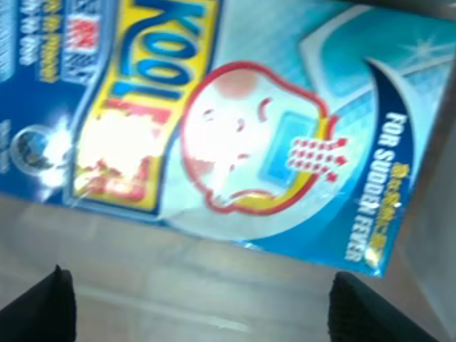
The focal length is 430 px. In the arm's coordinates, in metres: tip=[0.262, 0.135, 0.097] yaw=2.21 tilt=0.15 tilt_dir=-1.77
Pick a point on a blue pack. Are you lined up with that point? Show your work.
Blue pack: pixel (212, 105)
Spot straight below the gripper: (227, 150)
Offset right in the image ≈ -0.004 m
Offset up in the image ≈ 0.028 m
Image right, in the arm's axes = (cos(yaw), sin(yaw)) = (cos(2.21), sin(2.21)) = (-0.597, 0.803)
Image up, in the arm's axes = (-sin(yaw), cos(yaw)) = (-0.803, -0.597)
Move = offset right · image right + offset up · image up = -0.004 · (-0.597, 0.803) + 0.028 · (-0.803, -0.597) = (-0.020, -0.020) m
Goal = tip + move = (0.262, 0.135) + (-0.020, -0.020) = (0.242, 0.115) m
Distance to move = √((-0.020)² + (-0.020)²) = 0.028 m
Lined up (within 0.02 m)? 0.028 ≥ 0.02, so no
